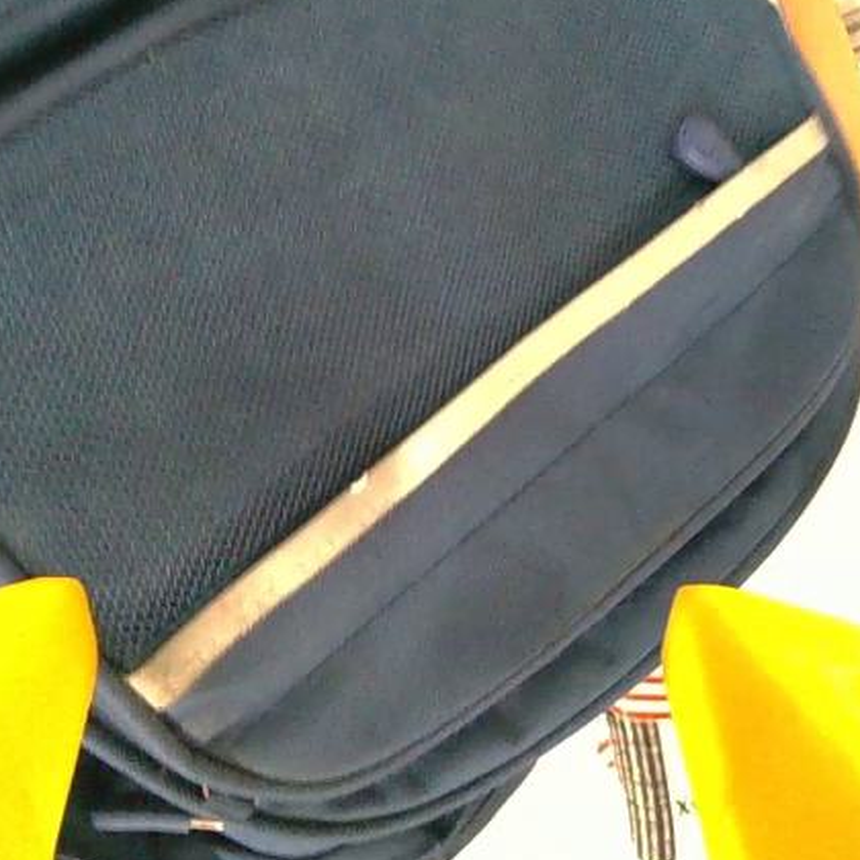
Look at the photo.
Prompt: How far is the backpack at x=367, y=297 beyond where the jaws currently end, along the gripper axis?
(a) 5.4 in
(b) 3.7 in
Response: b

